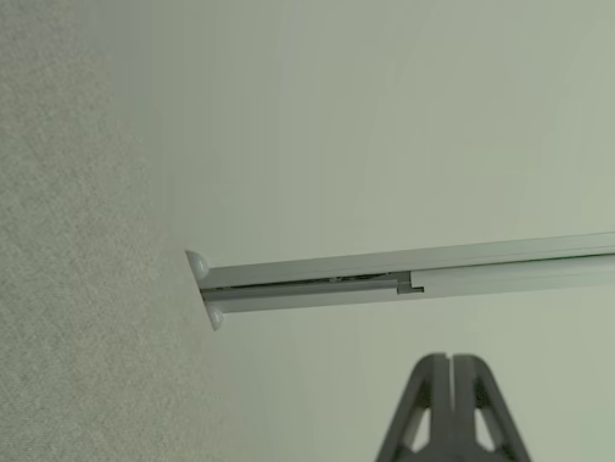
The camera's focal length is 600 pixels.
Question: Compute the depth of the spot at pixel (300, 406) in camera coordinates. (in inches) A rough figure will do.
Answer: about 34 in

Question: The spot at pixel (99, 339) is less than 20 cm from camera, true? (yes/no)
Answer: no

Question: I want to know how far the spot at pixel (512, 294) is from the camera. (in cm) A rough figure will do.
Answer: about 74 cm

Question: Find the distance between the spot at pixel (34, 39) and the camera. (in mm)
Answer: about 304 mm

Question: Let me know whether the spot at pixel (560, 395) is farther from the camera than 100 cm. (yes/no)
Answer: no

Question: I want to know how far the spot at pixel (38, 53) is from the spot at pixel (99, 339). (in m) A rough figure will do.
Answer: about 0.13 m

